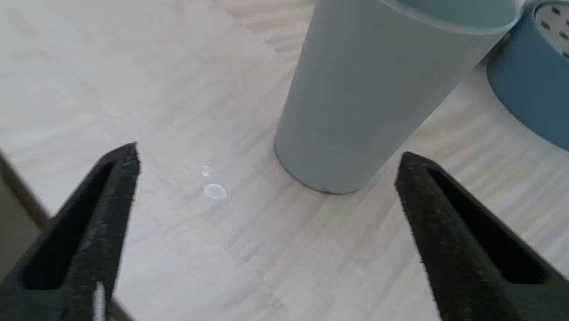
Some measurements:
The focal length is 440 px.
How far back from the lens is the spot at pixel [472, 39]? 17.6 cm
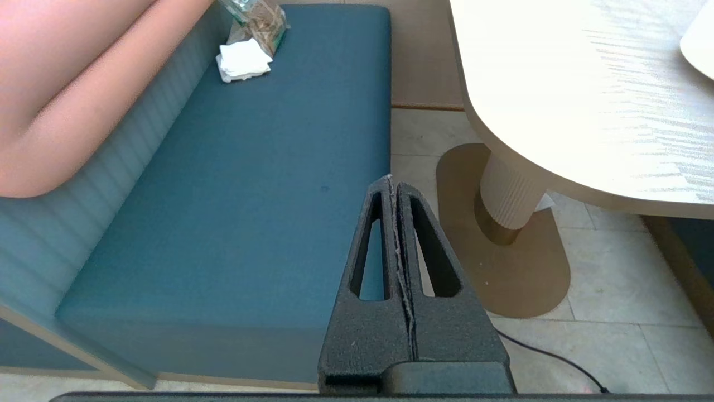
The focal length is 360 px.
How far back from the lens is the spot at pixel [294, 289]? 59.0 cm
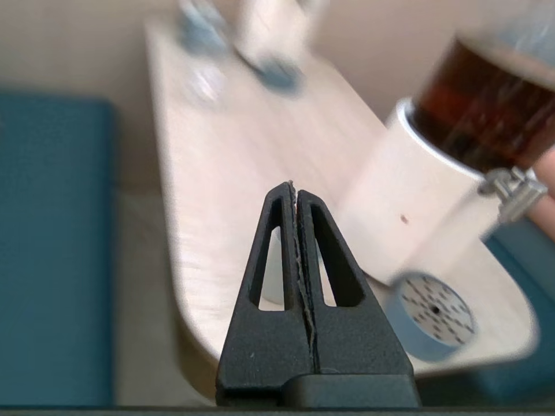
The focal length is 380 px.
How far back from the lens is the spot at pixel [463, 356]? 57.4 cm
